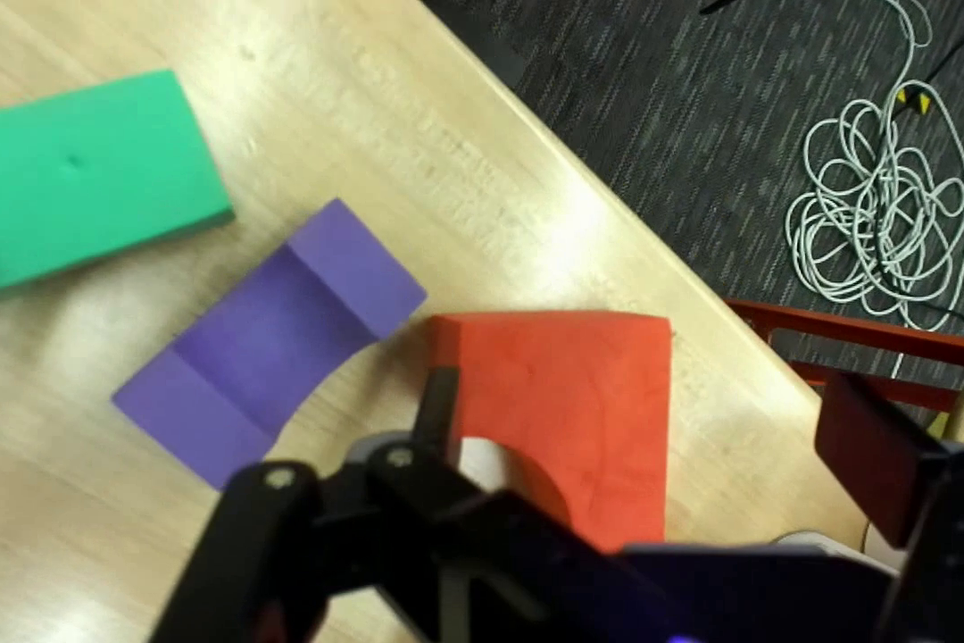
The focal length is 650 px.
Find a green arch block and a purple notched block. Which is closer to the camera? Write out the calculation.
Green arch block: pixel (77, 179), depth ≈ 15.5 cm
Purple notched block: pixel (273, 331), depth ≈ 17.7 cm
Comparison: 15.5 < 17.7
Answer: green arch block
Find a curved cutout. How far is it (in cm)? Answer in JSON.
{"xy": [569, 394], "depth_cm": 20.1}
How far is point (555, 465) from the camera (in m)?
0.201
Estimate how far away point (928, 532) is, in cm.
9.0
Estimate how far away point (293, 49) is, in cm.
20.4
